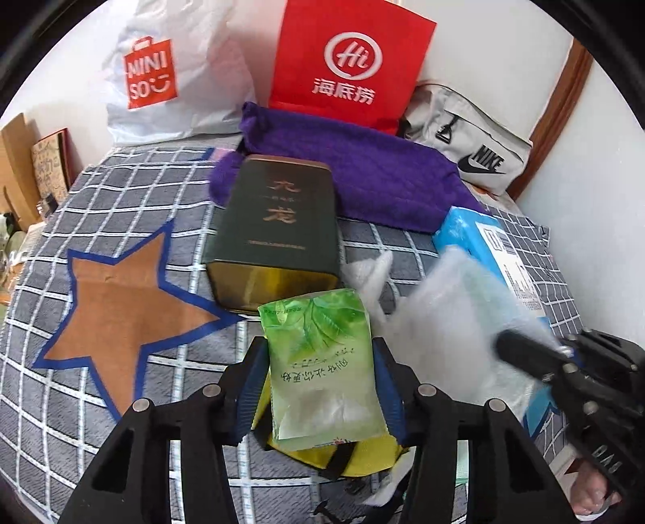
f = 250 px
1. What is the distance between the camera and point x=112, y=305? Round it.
~0.15m
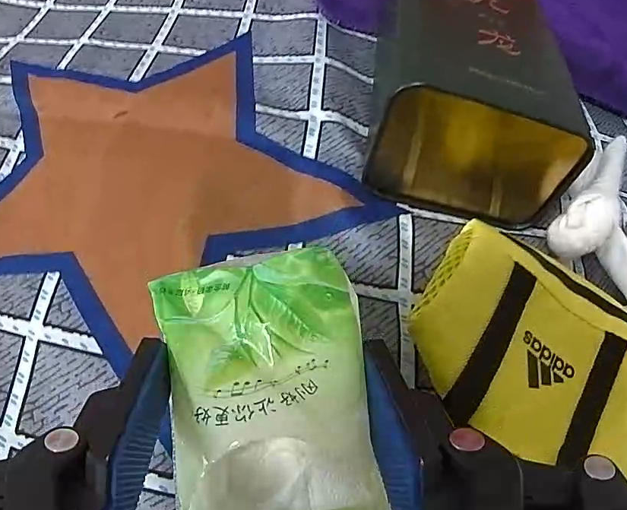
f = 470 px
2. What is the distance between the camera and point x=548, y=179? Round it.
~0.16m
